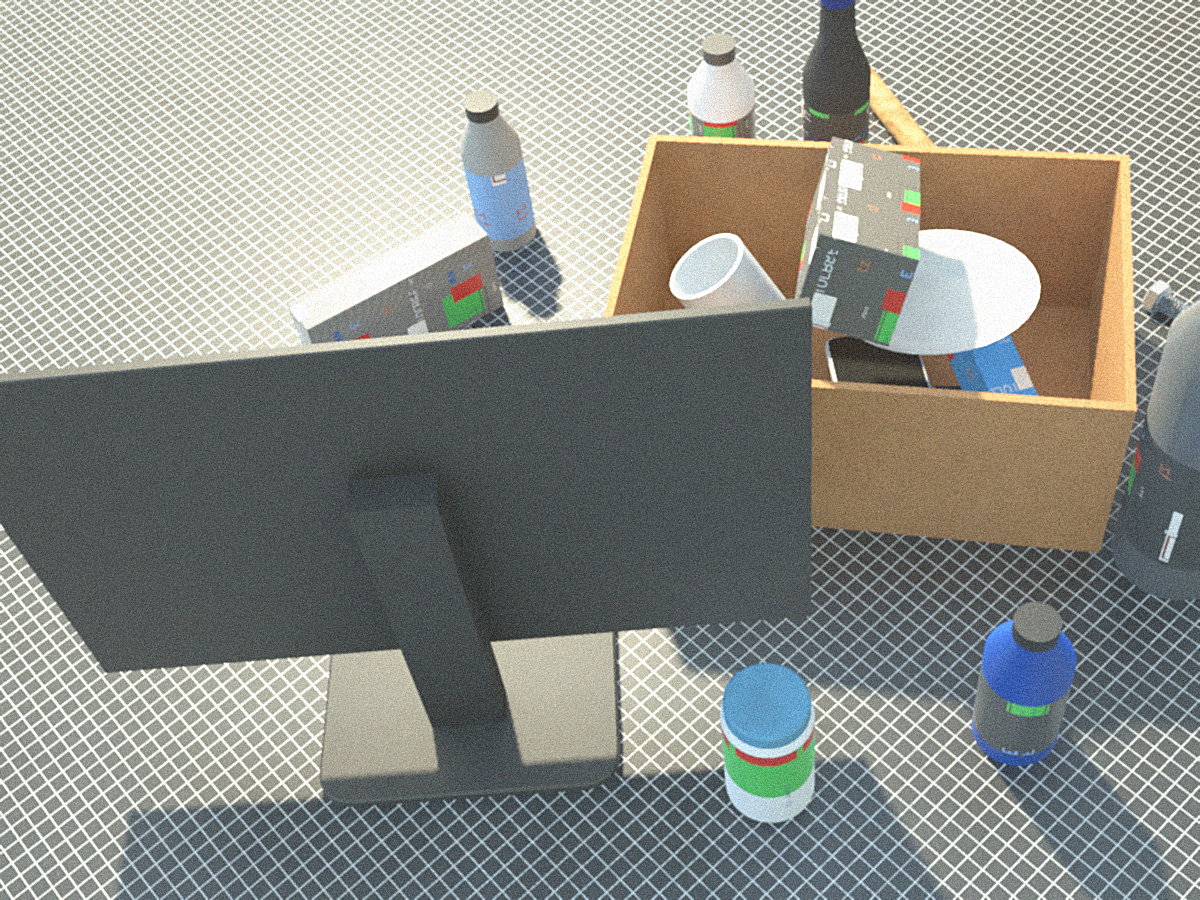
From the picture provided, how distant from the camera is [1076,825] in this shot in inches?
40.68

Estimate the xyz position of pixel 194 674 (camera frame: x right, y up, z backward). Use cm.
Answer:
(-31.5, -17.4, -118.4)

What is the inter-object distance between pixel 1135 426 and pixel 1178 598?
167 mm

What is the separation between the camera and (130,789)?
44.38 inches

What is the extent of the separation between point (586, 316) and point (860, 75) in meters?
0.318

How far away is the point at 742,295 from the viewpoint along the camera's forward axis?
46.69 inches

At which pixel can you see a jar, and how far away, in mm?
(768, 742), 965 mm

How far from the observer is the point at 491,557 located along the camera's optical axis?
3.272 feet

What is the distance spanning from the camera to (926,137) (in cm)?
144.2

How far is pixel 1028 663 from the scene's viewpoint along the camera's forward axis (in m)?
0.980

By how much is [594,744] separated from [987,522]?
344mm

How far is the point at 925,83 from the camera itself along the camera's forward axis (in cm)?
152.6

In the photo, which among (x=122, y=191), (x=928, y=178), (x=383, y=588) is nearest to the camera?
(x=383, y=588)

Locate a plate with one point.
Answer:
(963,294)

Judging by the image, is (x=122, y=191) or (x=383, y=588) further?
(x=122, y=191)

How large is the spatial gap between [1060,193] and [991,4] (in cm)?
45.6

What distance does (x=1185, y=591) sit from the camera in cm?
112.2

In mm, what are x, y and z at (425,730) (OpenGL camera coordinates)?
(-128, -206, -1120)

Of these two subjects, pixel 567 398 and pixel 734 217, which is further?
pixel 734 217
